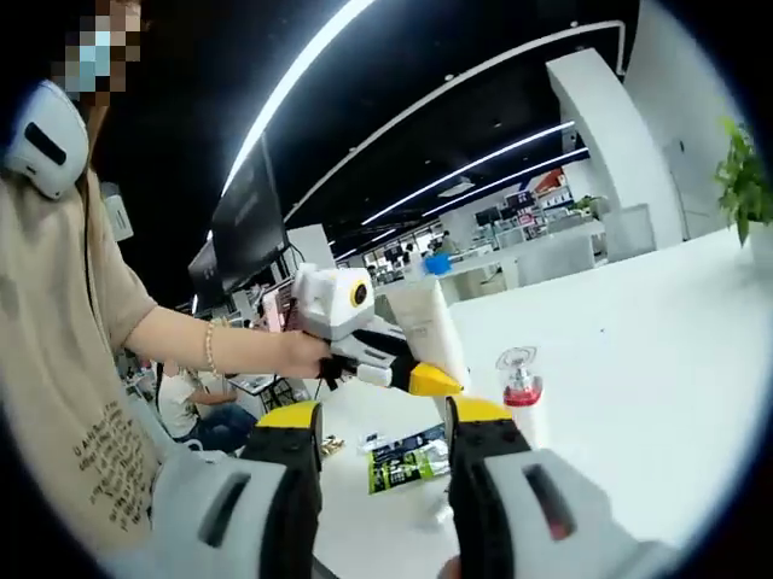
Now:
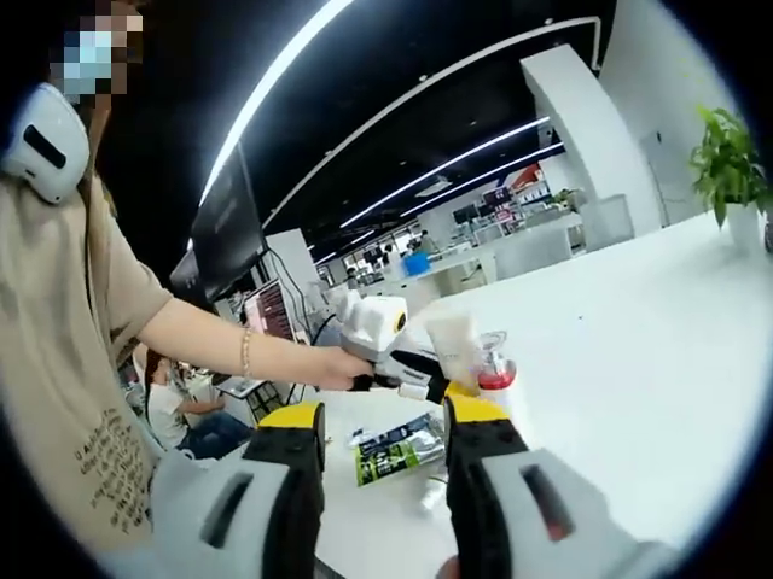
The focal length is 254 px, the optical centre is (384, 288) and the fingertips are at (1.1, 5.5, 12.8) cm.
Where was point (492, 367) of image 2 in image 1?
[519, 383]
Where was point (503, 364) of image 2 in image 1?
[530, 381]
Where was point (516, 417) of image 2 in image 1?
[539, 435]
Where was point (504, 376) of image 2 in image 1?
[531, 393]
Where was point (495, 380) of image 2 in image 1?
[522, 397]
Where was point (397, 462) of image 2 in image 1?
[411, 471]
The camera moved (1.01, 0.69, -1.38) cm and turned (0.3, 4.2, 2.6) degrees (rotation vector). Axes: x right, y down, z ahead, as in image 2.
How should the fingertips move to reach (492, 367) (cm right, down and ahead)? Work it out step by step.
In image 1: (519, 383)
Lens distortion: too large to triangulate
Estimated depth ≈ 22.7 cm
Right of the camera ≈ 10.7 cm
Down from the camera ≈ 7.8 cm
Offset = (right, down, depth) - fingertips = (10.7, 7.8, 22.7) - (1.1, 5.5, 12.8) = (9.6, 2.3, 9.9) cm
Between the fingers? no
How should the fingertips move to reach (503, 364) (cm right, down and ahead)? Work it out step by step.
In image 1: (530, 381)
Lens distortion: too large to triangulate
Estimated depth ≈ 22.5 cm
Right of the camera ≈ 11.8 cm
Down from the camera ≈ 7.6 cm
Offset = (right, down, depth) - fingertips = (11.8, 7.6, 22.5) - (1.1, 5.5, 12.8) = (10.7, 2.1, 9.7) cm
Between the fingers? no
